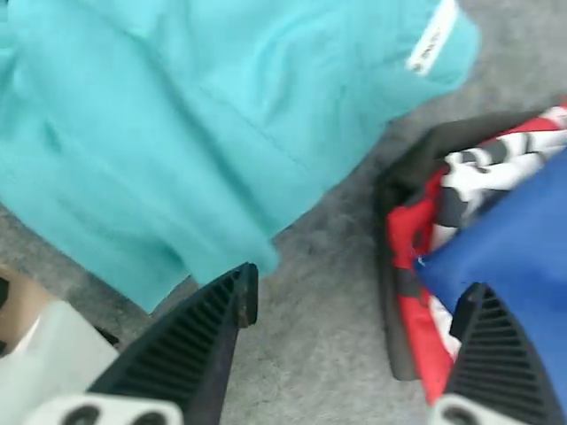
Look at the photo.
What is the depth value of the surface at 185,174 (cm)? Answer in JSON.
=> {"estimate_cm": 18.3}
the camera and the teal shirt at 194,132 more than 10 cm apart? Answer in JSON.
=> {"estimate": true}
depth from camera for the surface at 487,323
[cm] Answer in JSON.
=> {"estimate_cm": 10.1}
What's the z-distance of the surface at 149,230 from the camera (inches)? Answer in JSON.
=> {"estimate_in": 7.1}
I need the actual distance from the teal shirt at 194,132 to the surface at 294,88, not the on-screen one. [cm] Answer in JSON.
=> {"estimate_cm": 5.2}
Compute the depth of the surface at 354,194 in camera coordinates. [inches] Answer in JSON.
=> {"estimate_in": 8.5}
